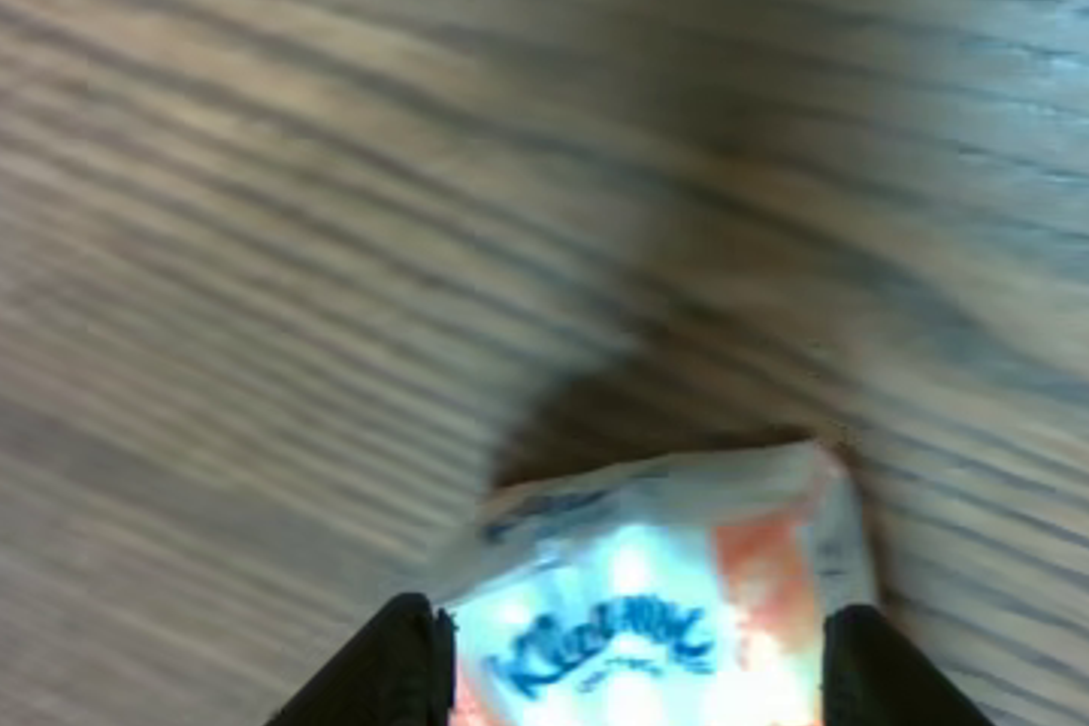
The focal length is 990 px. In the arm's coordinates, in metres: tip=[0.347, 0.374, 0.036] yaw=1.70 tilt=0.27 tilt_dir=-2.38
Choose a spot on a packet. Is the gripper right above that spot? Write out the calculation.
Packet: at (645, 582)
Going straight down, the gripper lands at: (681, 575)
Offset right in the image ≈ -0.004 m
Offset up in the image ≈ -0.001 m
Image right, in the arm's axes = (cos(yaw), sin(yaw)) = (cos(1.70), sin(1.70)) = (-0.129, 0.992)
Image up, in the arm's axes = (-sin(yaw), cos(yaw)) = (-0.992, -0.129)
Move = offset right × image right + offset up × image up = -0.004 × (-0.129, 0.992) + (-0.001) × (-0.992, -0.129) = (0.002, -0.004) m
Target = tip + move = (0.347, 0.374) + (0.002, -0.004) = (0.349, 0.370) m
Length of the move = √(0.002² + (-0.004)²) = 0.004 m
Lined up (within 0.02 m)? 0.004 < 0.02, so yes
